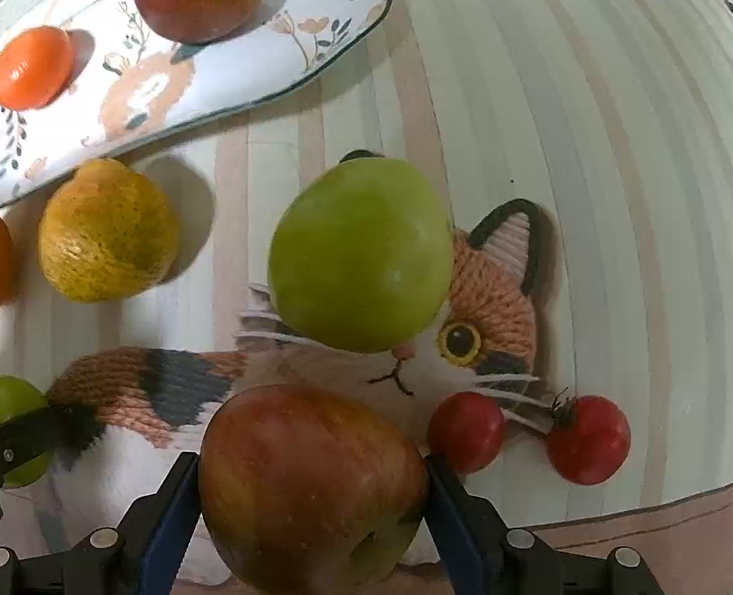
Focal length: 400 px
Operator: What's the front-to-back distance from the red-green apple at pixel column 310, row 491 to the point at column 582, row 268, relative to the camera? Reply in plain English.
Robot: In this image, the point at column 582, row 268 is behind the red-green apple at pixel column 310, row 491 by roughly 0.066 m.
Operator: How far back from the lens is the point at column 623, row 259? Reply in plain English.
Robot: Along the camera's viewing axis, the point at column 623, row 259 is 0.139 m out.
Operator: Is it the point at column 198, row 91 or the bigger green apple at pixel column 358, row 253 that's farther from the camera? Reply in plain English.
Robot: Of the point at column 198, row 91 and the bigger green apple at pixel column 358, row 253, the camera is farther from the point at column 198, row 91.
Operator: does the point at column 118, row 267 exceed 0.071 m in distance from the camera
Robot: Yes
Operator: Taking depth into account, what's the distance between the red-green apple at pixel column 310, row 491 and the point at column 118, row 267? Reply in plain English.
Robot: The distance from the red-green apple at pixel column 310, row 491 to the point at column 118, row 267 is 0.098 m.
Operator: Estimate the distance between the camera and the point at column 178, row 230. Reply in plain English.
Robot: The point at column 178, row 230 is at a depth of 0.142 m.
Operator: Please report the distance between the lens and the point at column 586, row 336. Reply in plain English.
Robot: The point at column 586, row 336 has a depth from the camera of 0.136 m.
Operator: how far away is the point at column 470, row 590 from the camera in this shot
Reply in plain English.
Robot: The point at column 470, row 590 appears at a camera distance of 0.062 m.
